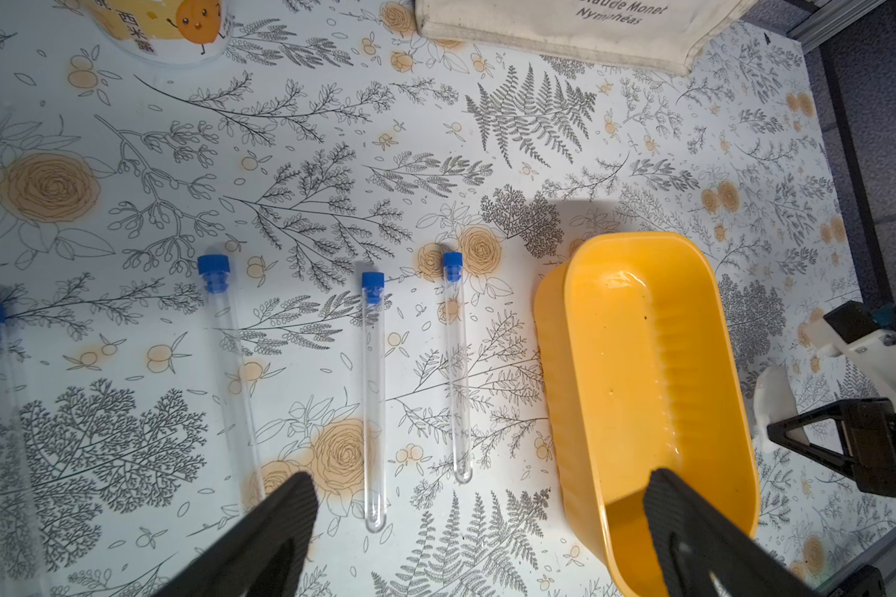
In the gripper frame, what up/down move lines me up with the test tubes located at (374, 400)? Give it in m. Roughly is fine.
down 0.08

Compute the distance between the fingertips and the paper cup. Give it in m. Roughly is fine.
0.28

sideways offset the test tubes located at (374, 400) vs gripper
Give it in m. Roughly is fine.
left 0.07

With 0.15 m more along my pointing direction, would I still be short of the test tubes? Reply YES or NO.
NO

